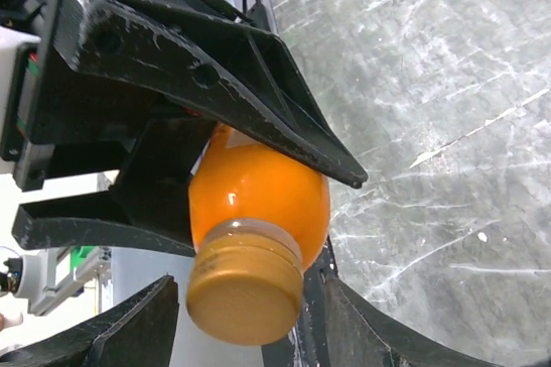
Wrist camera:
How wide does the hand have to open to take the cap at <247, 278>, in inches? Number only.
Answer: 1.5
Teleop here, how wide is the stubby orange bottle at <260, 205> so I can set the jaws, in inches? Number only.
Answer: 2.0
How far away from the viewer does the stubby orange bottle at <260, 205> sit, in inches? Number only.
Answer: 5.7
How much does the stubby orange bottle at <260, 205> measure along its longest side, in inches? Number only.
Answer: 2.9
